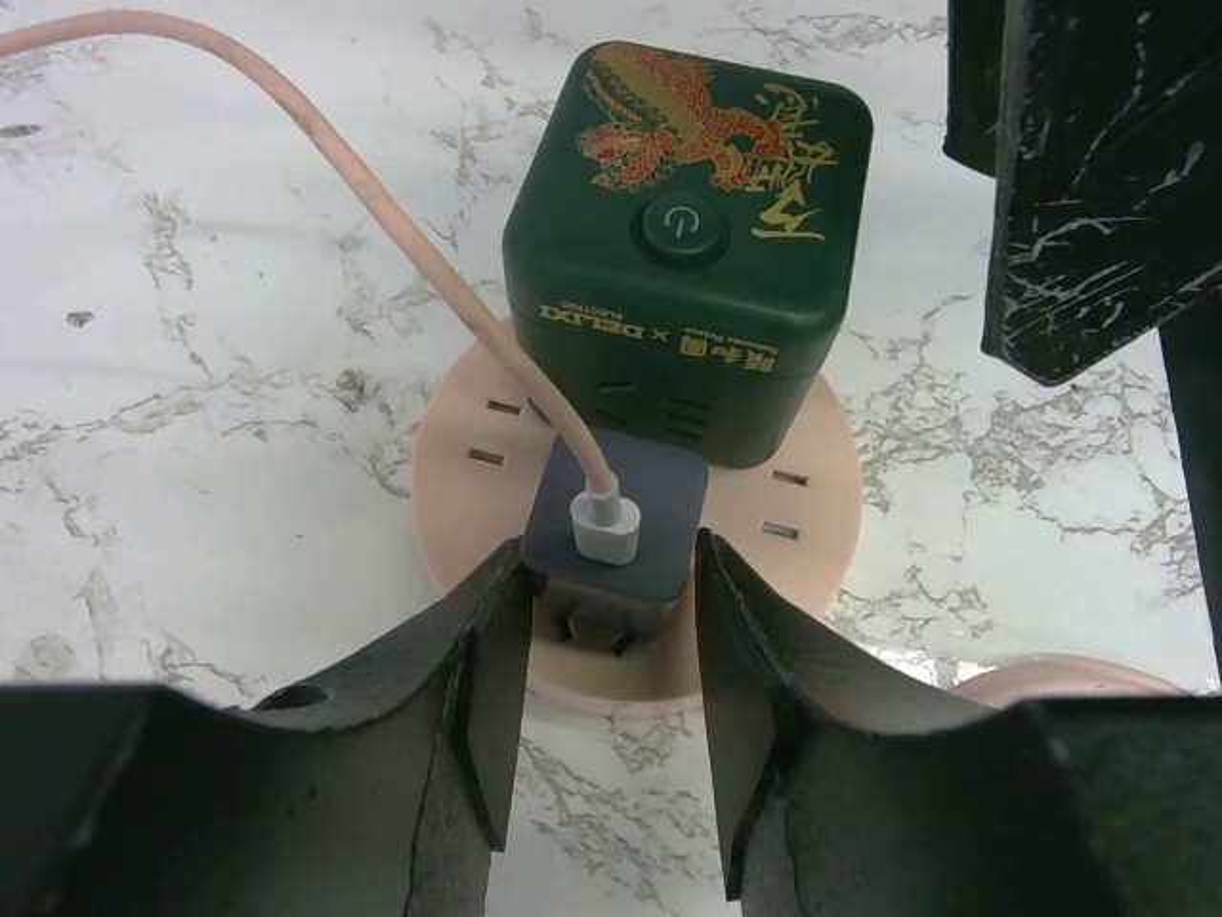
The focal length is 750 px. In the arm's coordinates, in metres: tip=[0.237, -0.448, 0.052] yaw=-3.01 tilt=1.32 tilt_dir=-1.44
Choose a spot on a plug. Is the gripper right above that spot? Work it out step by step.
Plug: at (613, 602)
Going straight down, the gripper lands at: (613, 555)
Error right in the picture ≈ 0.000 m
Error up in the picture ≈ -0.012 m
Picture right, in the arm's axes = (cos(yaw), sin(yaw)) = (cos(-3.01), sin(-3.01)) = (-0.991, -0.131)
Picture up, in the arm's axes = (-sin(yaw), cos(yaw)) = (0.131, -0.991)
Move = error right * picture right + error up * picture up = 0.000 * (-0.991, -0.131) + (-0.012) * (0.131, -0.991) = (-0.002, 0.012) m
Target = tip + move = (0.237, -0.448) + (-0.002, 0.012) = (0.235, -0.436) m
Length of the move = sqrt((-0.002)^2 + 0.012^2) = 0.012 m
Lined up (within 0.02 m)? 0.012 < 0.02, so yes
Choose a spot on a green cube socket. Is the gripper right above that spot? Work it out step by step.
Green cube socket: at (680, 230)
Going straight down, the gripper lands at: (613, 555)
Error right in the picture ≈ 0.013 m
Error up in the picture ≈ 0.036 m
Picture right, in the arm's axes = (cos(yaw), sin(yaw)) = (cos(-3.01), sin(-3.01)) = (-0.991, -0.131)
Picture up, in the arm's axes = (-sin(yaw), cos(yaw)) = (0.131, -0.991)
Move = error right * picture right + error up * picture up = 0.013 * (-0.991, -0.131) + 0.036 * (0.131, -0.991) = (-0.008, -0.037) m
Target = tip + move = (0.237, -0.448) + (-0.008, -0.037) = (0.229, -0.485) m
Length of the move = sqrt((-0.008)^2 + (-0.037)^2) = 0.038 m
Lined up (within 0.02 m)? 0.038 >= 0.02, so no
